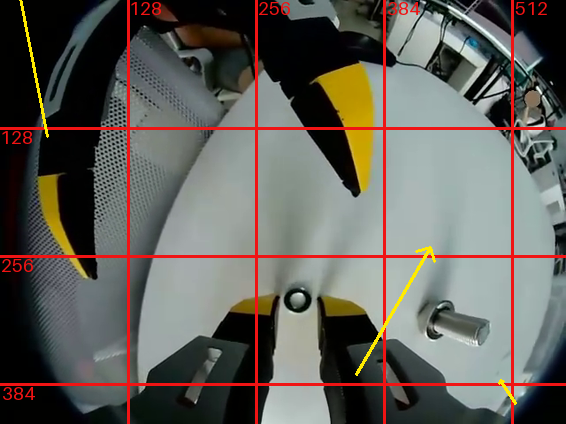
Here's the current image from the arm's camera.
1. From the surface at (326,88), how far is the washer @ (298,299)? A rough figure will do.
0.12 m
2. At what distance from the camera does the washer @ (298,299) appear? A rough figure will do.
0.12 m
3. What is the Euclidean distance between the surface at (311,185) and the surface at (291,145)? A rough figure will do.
0.04 m
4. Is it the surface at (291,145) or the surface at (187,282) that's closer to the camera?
the surface at (187,282)
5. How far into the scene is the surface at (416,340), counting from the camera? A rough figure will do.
0.11 m
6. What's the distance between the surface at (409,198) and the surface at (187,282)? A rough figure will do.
0.20 m
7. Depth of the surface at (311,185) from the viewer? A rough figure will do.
0.14 m
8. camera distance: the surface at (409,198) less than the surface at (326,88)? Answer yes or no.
no
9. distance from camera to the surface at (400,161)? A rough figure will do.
0.14 m
